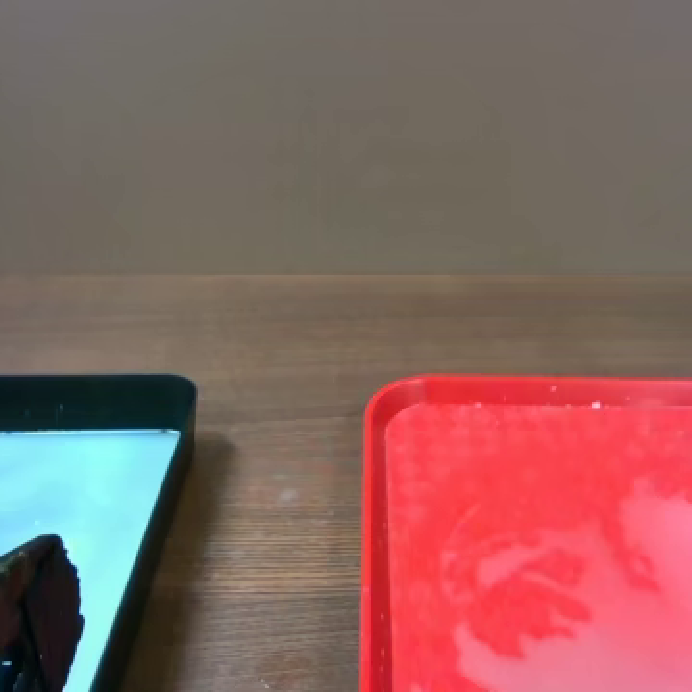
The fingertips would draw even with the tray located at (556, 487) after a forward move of 21.5 cm.
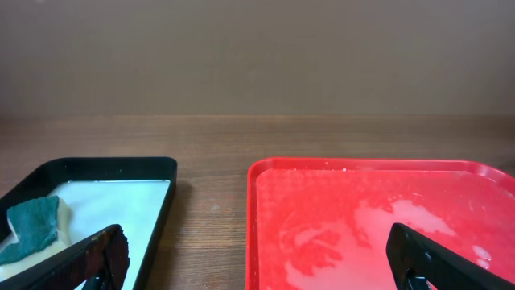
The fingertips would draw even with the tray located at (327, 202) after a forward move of 21.7 cm.
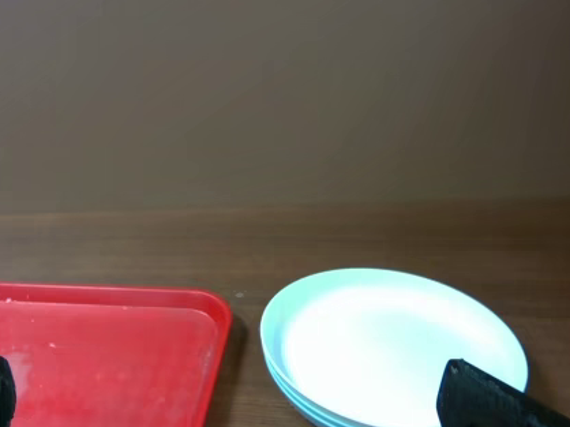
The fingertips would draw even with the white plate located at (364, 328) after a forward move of 22.6 cm.
